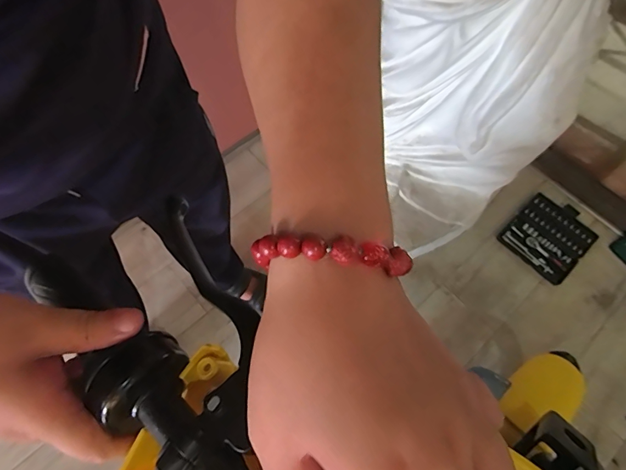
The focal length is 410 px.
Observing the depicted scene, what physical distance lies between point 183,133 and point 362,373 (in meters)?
0.52

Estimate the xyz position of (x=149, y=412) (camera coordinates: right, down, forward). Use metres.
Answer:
(-0.086, 0.093, 0.214)

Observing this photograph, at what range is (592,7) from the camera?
0.66m

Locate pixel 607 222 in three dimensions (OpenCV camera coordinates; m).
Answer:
(0.949, -0.042, 1.314)

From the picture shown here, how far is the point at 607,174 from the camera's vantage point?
1.56m

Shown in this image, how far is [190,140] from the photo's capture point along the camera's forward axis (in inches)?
23.71

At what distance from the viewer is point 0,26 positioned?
0.22 meters

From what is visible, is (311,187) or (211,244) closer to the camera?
(311,187)

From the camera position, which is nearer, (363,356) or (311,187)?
(363,356)

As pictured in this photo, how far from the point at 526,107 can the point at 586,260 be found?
0.72 metres

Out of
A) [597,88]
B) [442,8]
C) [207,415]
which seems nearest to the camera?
[207,415]

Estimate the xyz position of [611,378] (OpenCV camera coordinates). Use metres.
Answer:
(0.820, 0.393, 1.120)

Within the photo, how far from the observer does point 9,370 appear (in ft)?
0.64

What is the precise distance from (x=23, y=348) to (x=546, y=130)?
86.4 centimetres

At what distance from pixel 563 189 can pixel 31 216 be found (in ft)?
4.83

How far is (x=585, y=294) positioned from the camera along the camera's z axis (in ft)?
3.94

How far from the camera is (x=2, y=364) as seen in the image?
0.19 m

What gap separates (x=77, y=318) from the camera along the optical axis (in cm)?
21.8

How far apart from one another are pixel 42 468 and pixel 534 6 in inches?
57.51

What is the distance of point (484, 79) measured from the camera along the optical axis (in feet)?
2.60

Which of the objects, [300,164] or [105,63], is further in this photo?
[105,63]

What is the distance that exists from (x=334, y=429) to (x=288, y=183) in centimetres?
9.6

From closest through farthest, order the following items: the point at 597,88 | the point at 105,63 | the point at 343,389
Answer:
1. the point at 343,389
2. the point at 105,63
3. the point at 597,88
